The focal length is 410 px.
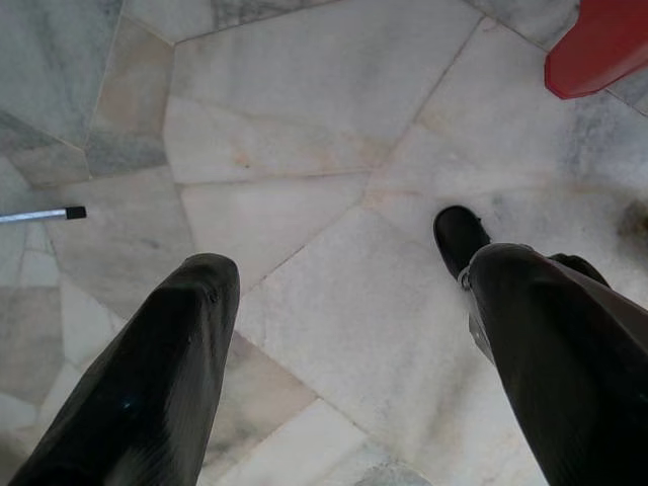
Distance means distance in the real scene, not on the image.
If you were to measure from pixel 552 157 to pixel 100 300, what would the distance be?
818 millimetres

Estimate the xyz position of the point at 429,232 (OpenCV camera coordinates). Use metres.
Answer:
(0.153, -0.018, 0.625)

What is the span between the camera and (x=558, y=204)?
58.8 cm

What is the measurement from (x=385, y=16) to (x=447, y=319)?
0.46 m

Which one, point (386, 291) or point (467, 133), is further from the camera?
point (386, 291)

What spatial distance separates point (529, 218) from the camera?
1.960ft

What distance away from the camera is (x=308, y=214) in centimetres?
65.9

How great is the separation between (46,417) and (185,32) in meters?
0.85

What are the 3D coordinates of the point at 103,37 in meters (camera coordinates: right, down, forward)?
(-0.380, -0.348, 0.683)

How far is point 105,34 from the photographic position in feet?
2.23

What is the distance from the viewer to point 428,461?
0.68 meters

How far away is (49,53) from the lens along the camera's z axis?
0.71 m

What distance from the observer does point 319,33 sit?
609 mm

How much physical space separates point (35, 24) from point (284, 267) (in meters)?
0.61

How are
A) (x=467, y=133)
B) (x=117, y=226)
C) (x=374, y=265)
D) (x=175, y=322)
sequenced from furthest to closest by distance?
1. (x=117, y=226)
2. (x=374, y=265)
3. (x=467, y=133)
4. (x=175, y=322)

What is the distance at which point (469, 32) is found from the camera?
574 millimetres

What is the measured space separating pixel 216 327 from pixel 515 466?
0.73m

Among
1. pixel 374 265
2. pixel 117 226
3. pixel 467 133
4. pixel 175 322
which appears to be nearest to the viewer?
pixel 175 322

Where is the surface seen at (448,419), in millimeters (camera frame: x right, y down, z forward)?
(192, 284, 662)

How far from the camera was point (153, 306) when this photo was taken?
0.232 ft

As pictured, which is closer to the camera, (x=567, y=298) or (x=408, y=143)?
(x=567, y=298)

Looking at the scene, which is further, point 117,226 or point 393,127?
point 117,226

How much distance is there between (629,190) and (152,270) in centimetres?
76.9
